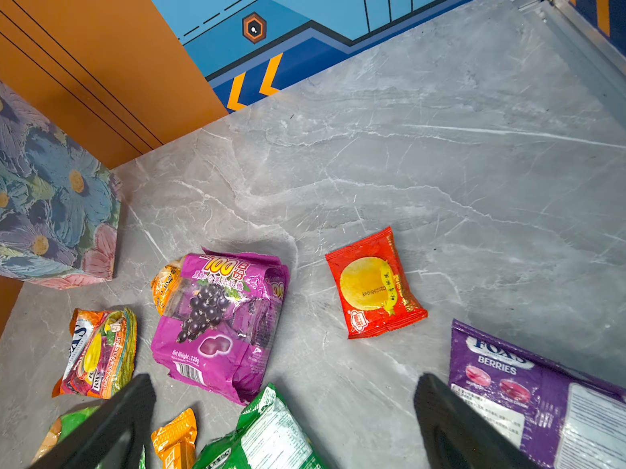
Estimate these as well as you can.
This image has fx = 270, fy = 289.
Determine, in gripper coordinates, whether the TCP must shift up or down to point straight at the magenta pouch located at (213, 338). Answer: To aim directly at the magenta pouch located at (213, 338), the end effector must shift, in its own frame, down.
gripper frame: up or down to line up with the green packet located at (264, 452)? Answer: For pointing at the green packet located at (264, 452), the required vertical shift in the end effector's frame is down.
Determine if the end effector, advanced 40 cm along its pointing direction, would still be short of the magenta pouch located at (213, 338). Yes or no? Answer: No
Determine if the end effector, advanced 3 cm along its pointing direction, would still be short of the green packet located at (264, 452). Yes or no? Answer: Yes
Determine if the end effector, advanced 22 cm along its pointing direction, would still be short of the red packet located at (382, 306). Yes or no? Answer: No
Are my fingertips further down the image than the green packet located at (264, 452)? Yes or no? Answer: No.
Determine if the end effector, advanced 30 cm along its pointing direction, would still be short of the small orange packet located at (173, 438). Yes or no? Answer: No
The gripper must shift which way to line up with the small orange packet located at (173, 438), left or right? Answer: To bring the tool in line with the small orange packet located at (173, 438), nudge it left.
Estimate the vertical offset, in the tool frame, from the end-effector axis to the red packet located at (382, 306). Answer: The up/down offset of the red packet located at (382, 306) from the tool axis, in the gripper's frame, is 10.5 cm down.
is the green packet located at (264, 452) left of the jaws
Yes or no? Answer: Yes
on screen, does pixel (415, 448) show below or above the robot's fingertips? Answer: Pixel (415, 448) appears below the robot's fingertips in the camera image.
